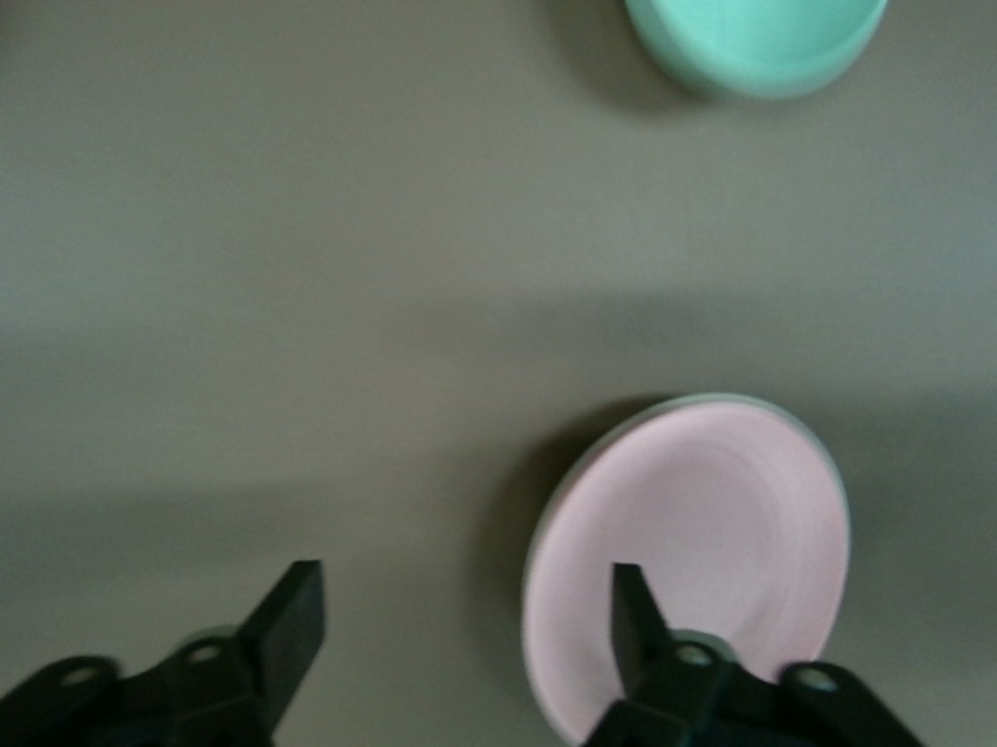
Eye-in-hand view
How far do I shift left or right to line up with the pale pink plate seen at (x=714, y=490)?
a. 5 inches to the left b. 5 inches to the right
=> b
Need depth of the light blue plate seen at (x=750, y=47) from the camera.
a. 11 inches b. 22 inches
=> a
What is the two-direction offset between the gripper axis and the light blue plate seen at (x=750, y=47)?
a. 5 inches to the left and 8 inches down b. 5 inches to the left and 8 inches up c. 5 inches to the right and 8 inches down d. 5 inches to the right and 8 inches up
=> d
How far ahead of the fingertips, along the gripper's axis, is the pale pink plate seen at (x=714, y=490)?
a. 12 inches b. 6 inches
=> b
